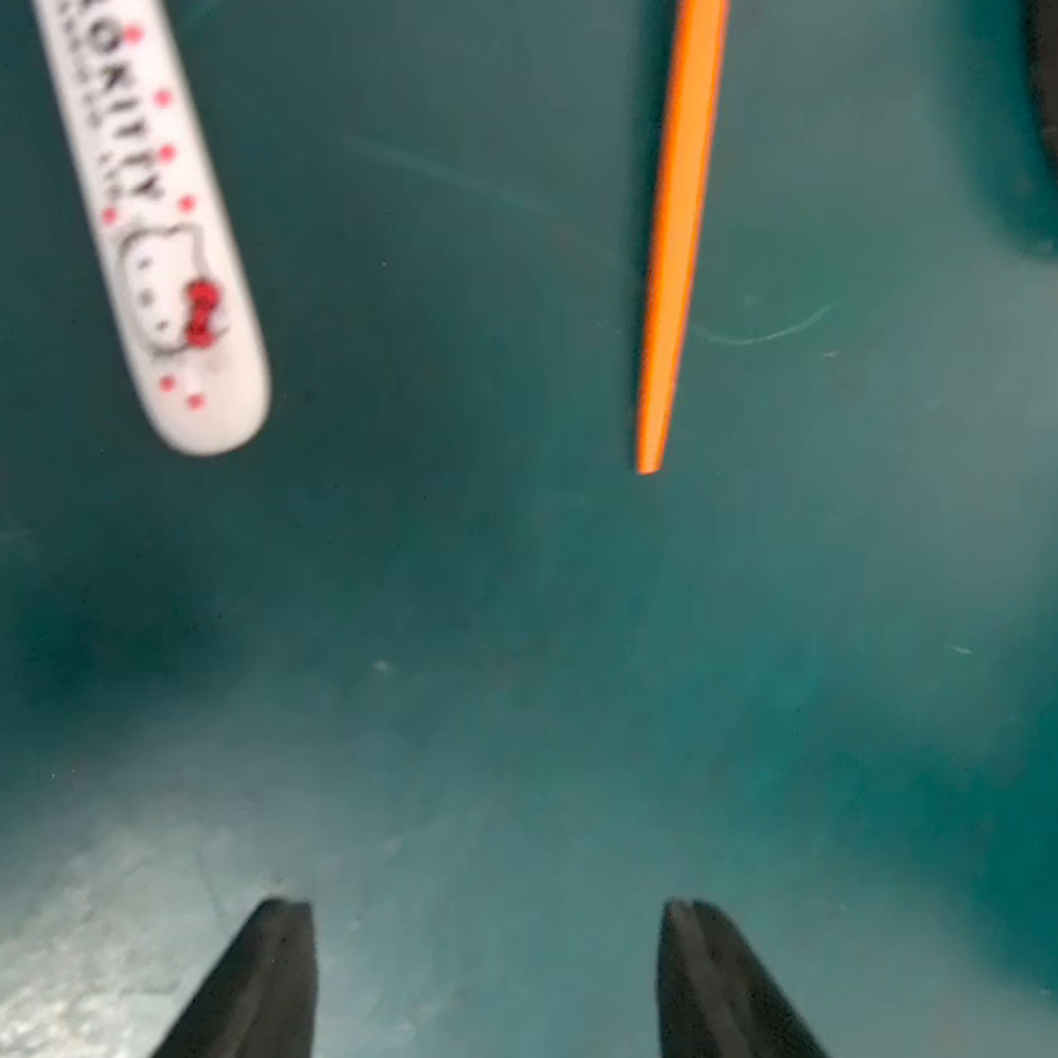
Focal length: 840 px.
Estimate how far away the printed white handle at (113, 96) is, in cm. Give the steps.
Real size ~ 1.4 cm
Endpoints: (62, 111), (183, 76)
Size in pixels = sqrt((183 - 62)**2 + (111 - 76)**2) = 126 px
Depth = focal length * real size / size in pixels = 840 * 1.4 / 126 = 9.3 cm
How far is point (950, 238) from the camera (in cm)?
18.9
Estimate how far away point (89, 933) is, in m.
0.113
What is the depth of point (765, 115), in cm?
15.9
